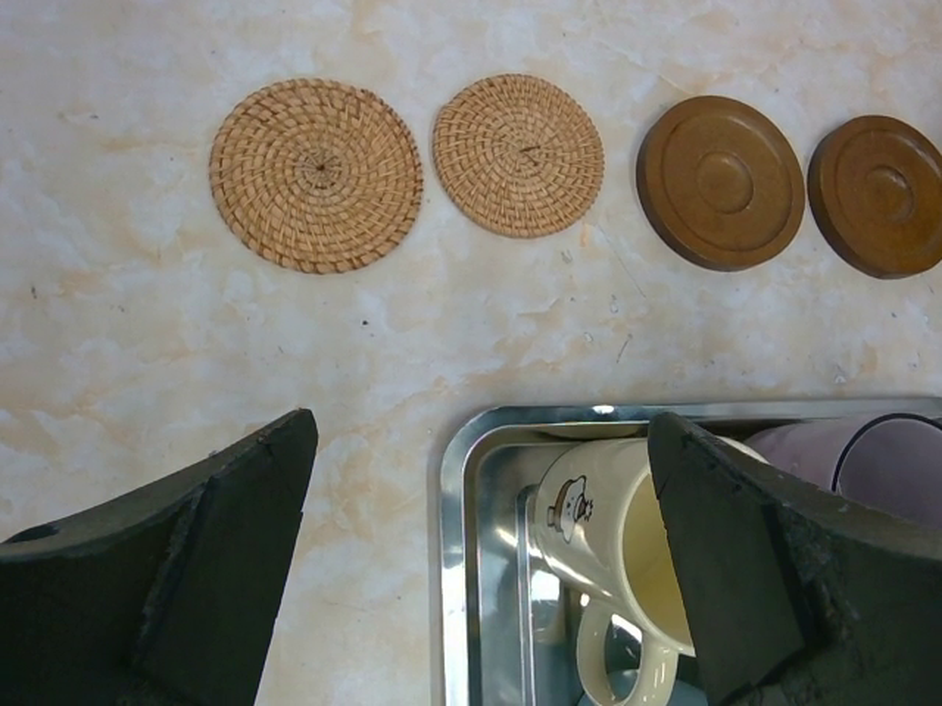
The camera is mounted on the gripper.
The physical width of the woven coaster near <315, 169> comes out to 11 cm.
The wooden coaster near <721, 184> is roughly 11 cm across.
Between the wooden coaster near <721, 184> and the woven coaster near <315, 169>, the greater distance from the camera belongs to the wooden coaster.
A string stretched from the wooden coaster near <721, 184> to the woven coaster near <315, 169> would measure 24 cm.
